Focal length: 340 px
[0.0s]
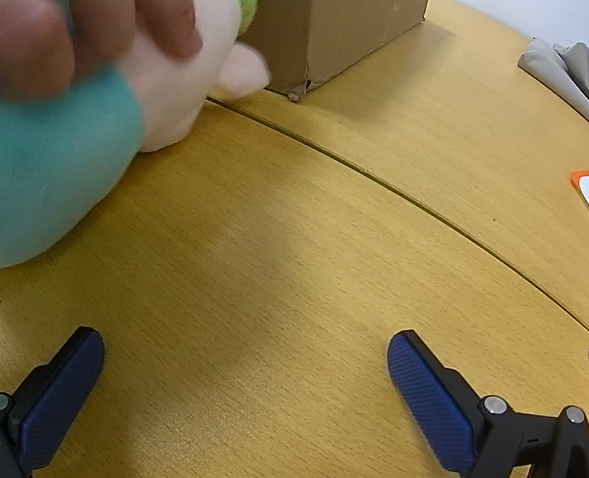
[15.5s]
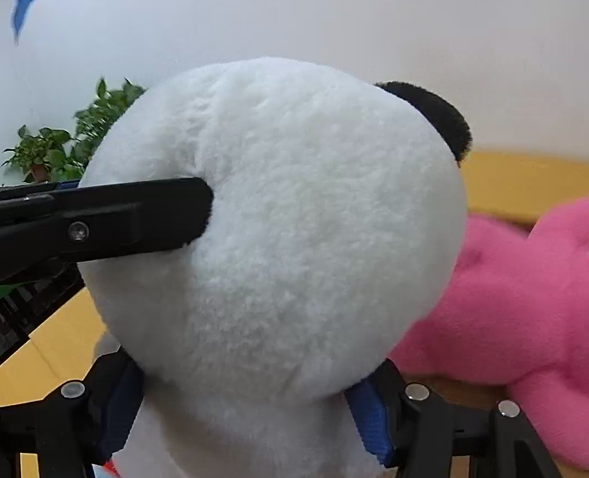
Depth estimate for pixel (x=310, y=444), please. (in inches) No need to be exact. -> 4 inches.
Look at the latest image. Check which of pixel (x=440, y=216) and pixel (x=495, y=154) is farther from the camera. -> Pixel (x=495, y=154).
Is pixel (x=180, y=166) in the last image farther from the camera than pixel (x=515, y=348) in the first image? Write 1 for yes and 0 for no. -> 0
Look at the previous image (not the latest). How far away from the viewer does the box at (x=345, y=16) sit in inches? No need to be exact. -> 7 inches.
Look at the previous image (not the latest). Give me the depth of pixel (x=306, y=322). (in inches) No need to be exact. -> 5 inches.
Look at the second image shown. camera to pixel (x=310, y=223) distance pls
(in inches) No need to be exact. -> 3 inches.
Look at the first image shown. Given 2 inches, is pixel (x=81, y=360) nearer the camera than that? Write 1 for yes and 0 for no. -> 0
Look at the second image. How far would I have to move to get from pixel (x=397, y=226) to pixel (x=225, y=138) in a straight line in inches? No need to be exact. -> 2 inches.
